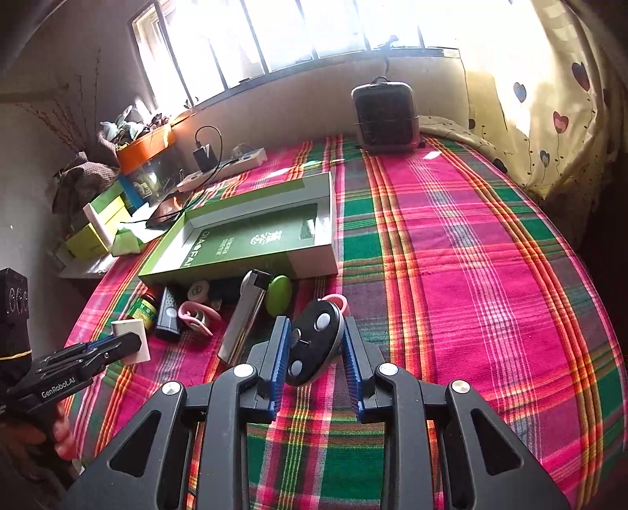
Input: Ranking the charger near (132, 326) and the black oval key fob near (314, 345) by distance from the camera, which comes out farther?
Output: The charger is further away.
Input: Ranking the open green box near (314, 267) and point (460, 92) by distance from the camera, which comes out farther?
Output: Point (460, 92) is further away.
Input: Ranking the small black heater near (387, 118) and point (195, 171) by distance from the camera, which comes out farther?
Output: Point (195, 171) is further away.
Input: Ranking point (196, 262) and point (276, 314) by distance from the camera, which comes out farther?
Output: Point (196, 262) is further away.
